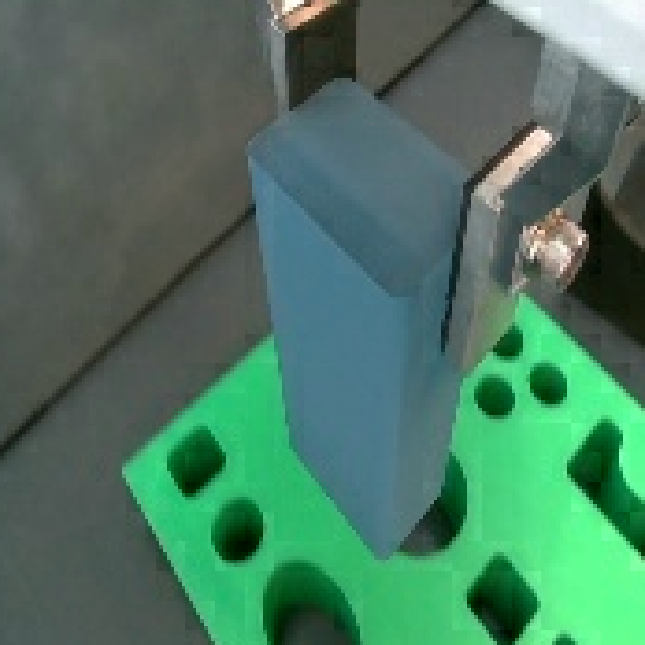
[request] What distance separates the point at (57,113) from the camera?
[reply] 39.0 centimeters
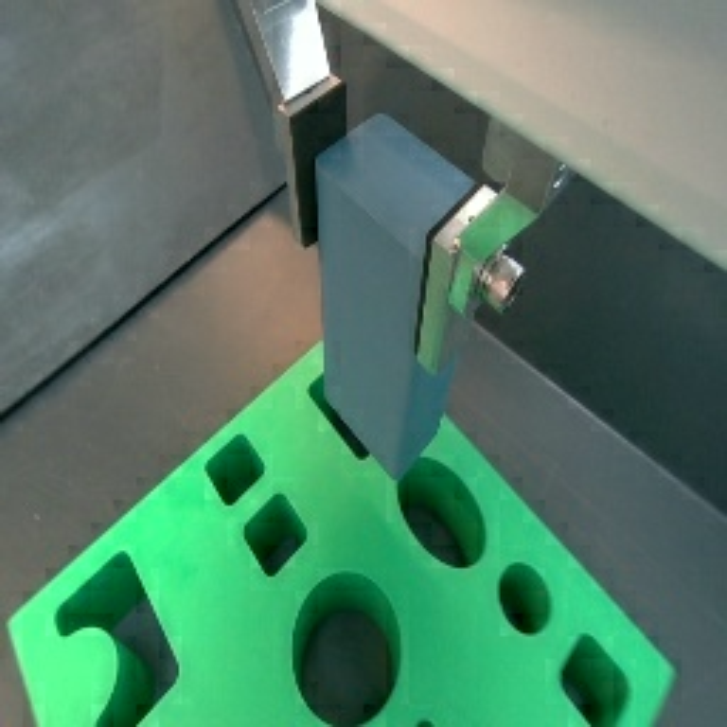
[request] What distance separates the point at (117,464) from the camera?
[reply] 30.8 centimeters
